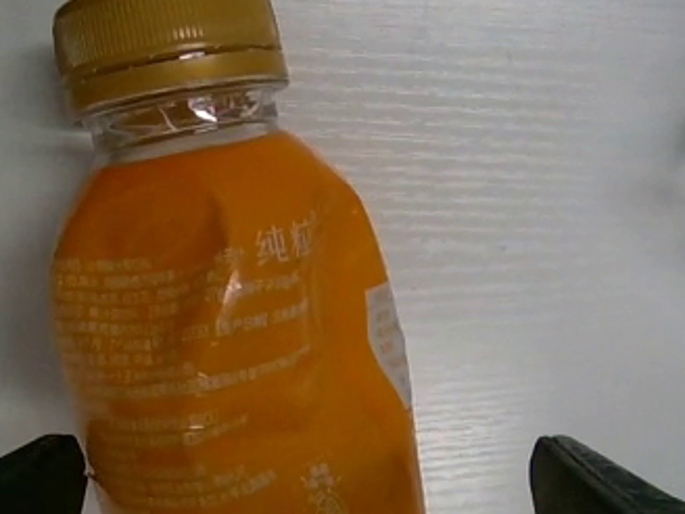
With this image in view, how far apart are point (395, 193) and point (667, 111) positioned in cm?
7.1

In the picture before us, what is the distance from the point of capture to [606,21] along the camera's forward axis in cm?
19.6

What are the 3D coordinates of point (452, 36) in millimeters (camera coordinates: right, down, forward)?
(24, -48, 189)

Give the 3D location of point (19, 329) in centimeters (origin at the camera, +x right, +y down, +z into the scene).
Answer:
(-7.0, 1.6, 17.6)

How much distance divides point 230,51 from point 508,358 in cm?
10.5

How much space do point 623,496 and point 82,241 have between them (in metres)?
0.09

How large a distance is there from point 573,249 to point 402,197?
0.152 feet

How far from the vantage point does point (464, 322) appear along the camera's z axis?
0.20 m

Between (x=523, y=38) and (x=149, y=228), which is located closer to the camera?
(x=149, y=228)

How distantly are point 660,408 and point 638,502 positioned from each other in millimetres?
124

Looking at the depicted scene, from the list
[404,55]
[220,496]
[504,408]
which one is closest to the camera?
[220,496]

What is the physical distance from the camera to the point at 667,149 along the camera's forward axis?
8.08 inches

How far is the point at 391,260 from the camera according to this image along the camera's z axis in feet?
0.64

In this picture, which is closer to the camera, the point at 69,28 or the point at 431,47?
the point at 69,28

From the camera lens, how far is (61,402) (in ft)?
0.59

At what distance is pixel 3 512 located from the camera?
4.39 inches

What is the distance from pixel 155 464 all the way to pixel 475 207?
0.330 ft

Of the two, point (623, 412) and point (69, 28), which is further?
point (623, 412)

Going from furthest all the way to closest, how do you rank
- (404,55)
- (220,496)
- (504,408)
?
(504,408) → (404,55) → (220,496)

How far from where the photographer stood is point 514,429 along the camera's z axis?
8.21 inches

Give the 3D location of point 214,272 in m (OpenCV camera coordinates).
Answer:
(-0.021, 0.003, 0.132)

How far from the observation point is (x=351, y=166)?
18.8 cm

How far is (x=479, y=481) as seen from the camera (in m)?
0.21
